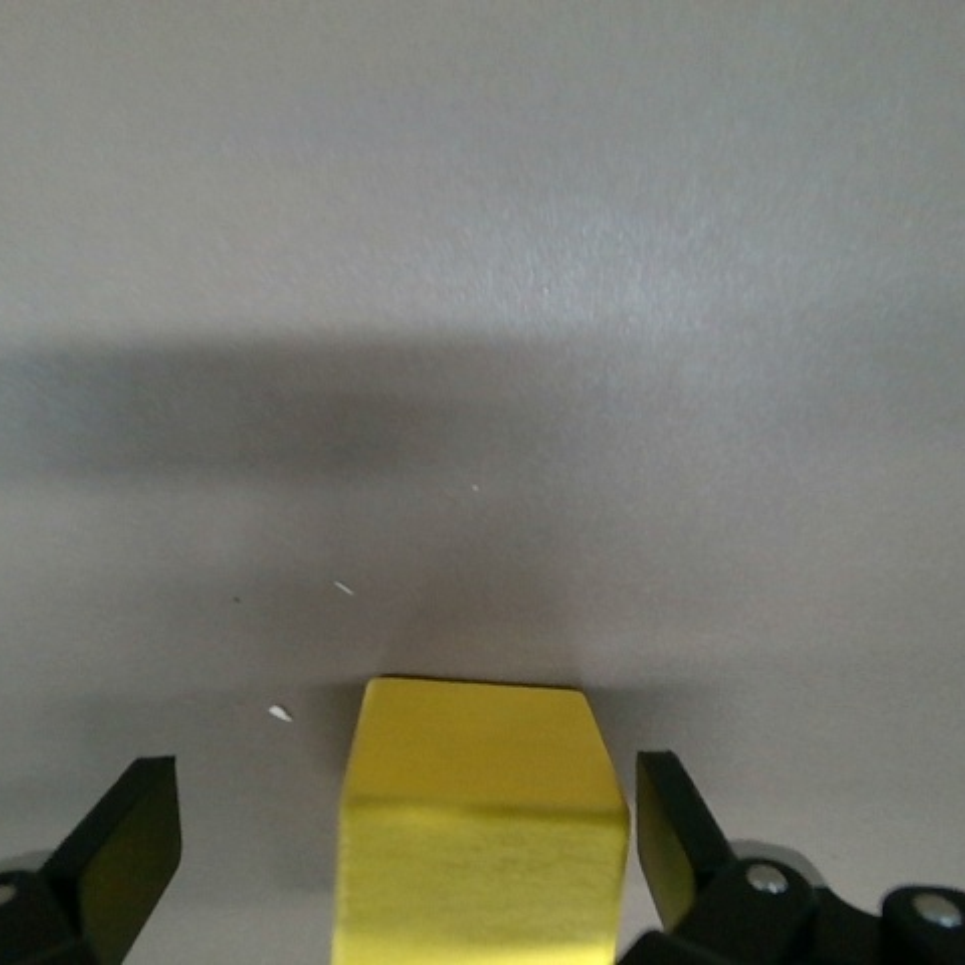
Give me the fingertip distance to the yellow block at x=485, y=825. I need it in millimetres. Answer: 36 millimetres
